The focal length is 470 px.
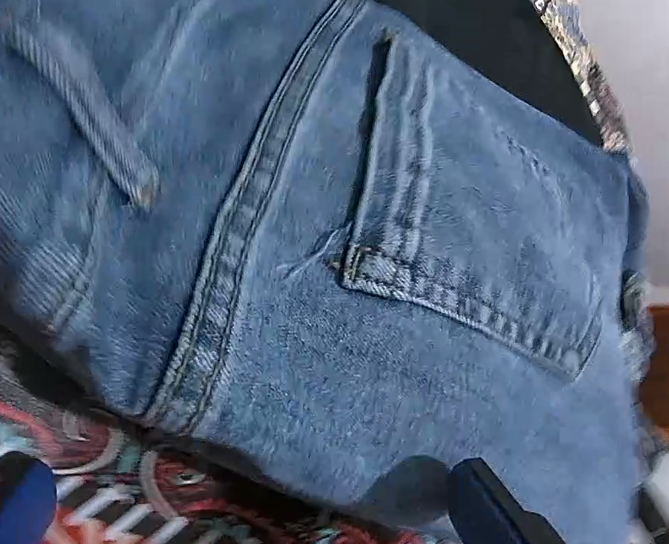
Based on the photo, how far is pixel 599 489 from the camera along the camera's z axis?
171 mm

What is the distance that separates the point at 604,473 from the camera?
17.6 cm

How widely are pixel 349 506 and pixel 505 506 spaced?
0.139ft

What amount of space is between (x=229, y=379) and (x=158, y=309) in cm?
2.1

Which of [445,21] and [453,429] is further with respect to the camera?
[445,21]

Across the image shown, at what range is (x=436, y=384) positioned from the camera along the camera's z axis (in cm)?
12.4

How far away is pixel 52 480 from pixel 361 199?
0.345 feet

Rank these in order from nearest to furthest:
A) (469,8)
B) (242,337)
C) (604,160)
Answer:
(242,337), (604,160), (469,8)

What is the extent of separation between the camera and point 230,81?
0.12 m

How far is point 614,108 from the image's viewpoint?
0.69 m

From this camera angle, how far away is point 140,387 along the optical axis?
0.09 m

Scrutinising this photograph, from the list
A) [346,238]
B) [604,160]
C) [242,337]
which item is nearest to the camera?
[242,337]

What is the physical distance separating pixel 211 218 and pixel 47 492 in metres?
0.07

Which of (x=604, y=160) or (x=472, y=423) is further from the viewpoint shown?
(x=604, y=160)

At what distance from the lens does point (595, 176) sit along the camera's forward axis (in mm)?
237

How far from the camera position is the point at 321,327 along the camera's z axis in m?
0.11

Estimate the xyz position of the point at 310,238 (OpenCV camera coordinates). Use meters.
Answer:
(-0.006, -0.008, 0.115)

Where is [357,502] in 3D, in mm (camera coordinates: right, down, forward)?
(8, 58, 110)

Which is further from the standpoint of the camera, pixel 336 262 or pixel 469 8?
pixel 469 8

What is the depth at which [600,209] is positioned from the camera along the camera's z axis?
0.23 meters

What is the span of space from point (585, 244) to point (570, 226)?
0.02 m

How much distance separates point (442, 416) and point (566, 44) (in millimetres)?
614

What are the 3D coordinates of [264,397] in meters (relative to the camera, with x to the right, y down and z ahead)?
(-0.015, 0.028, 0.101)
